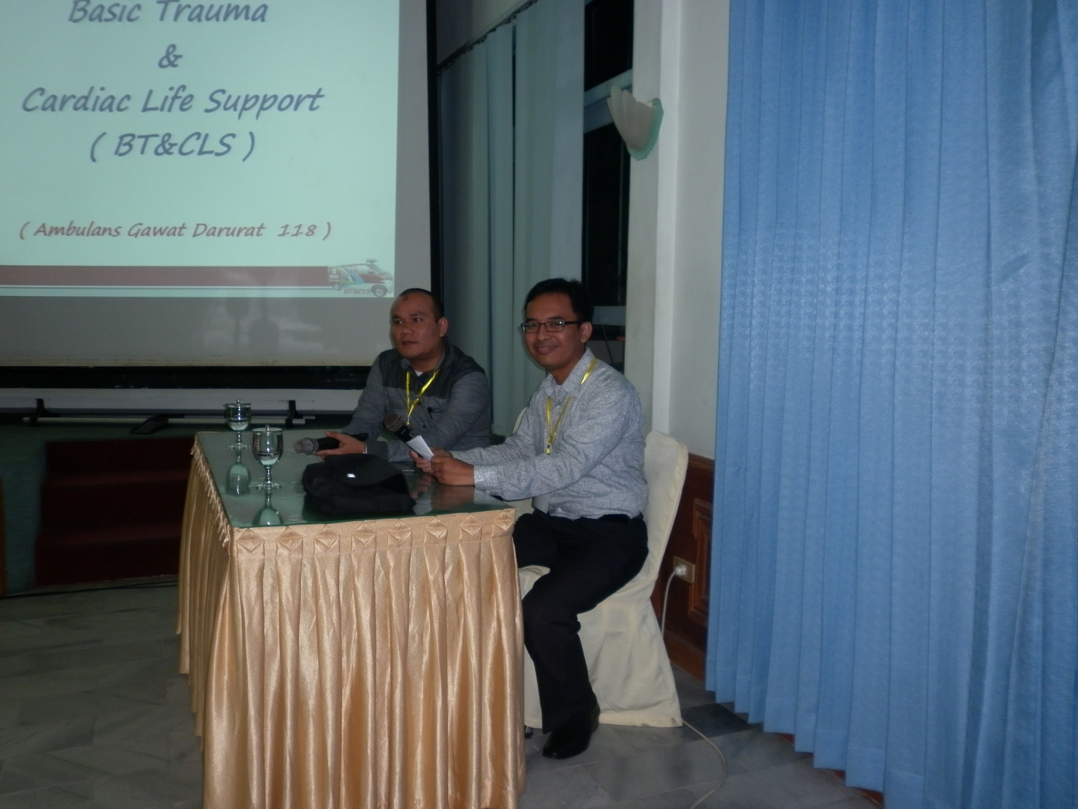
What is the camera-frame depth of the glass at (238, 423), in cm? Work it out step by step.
Edge pixels: (238, 398), (238, 453)
Physical span parallel to the image plane ≈ 18.9 cm
Span in the image = 453 - 398 = 55 px
Focal length ≈ 870 px
Depth = focal length * physical span / span in the image = 870 * 18.9 / 55 = 299.0 cm
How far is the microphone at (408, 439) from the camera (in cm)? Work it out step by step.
Edge pixels: (385, 416), (433, 455)
Physical span parallel to the image plane ≈ 17.6 cm
Span in the image = sqrt((433 - 385)^2 + (455 - 416)^2) = 62 px
Depth = focal length * physical span / span in the image = 870 * 17.6 / 62 = 247.0 cm
